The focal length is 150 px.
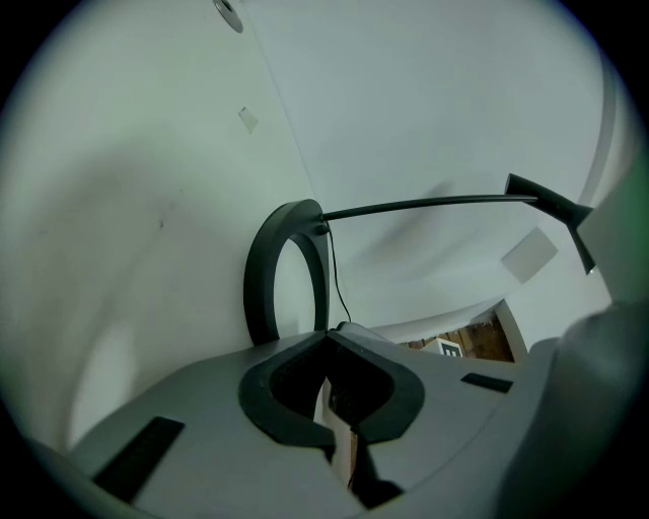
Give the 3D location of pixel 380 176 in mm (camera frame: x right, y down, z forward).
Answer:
(107, -151, 256)

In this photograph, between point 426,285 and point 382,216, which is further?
point 426,285

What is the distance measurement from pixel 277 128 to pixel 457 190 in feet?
1.207

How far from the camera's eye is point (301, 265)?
156 millimetres

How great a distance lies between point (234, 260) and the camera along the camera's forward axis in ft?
0.244

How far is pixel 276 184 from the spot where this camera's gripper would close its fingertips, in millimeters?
134

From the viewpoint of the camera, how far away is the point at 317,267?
17.5cm

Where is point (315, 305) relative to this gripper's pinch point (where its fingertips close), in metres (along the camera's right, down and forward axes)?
(-0.017, 0.003, 0.063)

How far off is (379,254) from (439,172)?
0.788 ft

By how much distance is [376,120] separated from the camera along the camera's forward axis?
18.6 centimetres

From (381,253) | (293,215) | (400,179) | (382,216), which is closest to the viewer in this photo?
(293,215)

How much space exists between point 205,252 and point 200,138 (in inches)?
2.32

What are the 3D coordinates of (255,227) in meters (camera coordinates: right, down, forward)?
(-0.045, -0.020, 0.094)

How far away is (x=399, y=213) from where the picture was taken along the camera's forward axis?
308 millimetres

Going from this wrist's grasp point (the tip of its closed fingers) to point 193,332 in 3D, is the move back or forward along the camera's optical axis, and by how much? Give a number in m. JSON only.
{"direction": "back", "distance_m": 0.065}

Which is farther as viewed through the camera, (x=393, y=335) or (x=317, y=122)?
(x=393, y=335)

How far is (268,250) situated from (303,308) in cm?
8.2

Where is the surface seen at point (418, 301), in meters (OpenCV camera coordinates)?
(0.303, 0.141, 0.432)

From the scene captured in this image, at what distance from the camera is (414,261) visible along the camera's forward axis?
1.356 feet

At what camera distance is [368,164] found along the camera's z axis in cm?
24.1

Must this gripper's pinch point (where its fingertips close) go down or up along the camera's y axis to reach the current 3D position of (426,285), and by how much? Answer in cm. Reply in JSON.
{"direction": "down", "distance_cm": 4.2}

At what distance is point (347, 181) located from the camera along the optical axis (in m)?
0.267

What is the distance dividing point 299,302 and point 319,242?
0.073 m

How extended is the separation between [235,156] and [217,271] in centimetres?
7.2

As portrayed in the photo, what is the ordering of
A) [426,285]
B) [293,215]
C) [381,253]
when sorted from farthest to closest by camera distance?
[426,285]
[381,253]
[293,215]

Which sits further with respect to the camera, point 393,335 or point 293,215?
point 393,335

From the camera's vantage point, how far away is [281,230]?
101mm
